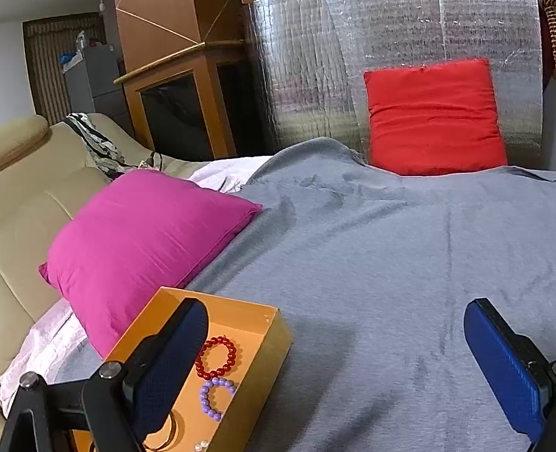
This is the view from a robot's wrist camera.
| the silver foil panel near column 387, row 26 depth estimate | 84.8 centimetres. |
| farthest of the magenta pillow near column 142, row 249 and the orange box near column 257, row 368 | The magenta pillow. |
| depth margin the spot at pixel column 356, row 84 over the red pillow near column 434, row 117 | 18.2 centimetres. |
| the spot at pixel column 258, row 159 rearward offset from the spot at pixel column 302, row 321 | 45.1 centimetres. |
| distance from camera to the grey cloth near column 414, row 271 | 44.2 centimetres. |
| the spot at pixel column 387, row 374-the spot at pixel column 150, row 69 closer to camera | The spot at pixel column 387, row 374. |
